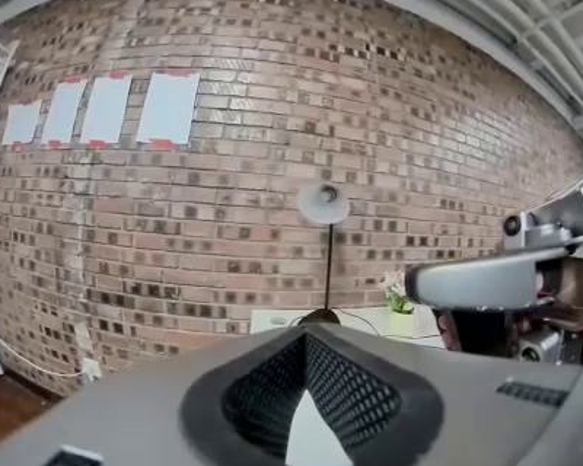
### What distance is the lamp @ (324, 204) from the camera at? Report lengths in inches.
24.5 inches

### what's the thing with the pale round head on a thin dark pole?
a lamp

### Report the depth value at point (175, 67). Report lengths in inches.
27.0 inches

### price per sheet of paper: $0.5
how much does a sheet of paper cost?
$0.5

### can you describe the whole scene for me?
the view looks past a grey surface with dark textured gripper fingers toward a big brick wall. four blank white sheets are taped up on the left, and a lamp and a potted plant stand near the middle. on the right there's some grey and black equipment, and part of a ceiling shows in the top corner.

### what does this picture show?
a gripper's-eye view of a room with a brick wall, a lamp, a small potted plant and some robotic-looking equipment off to the right.

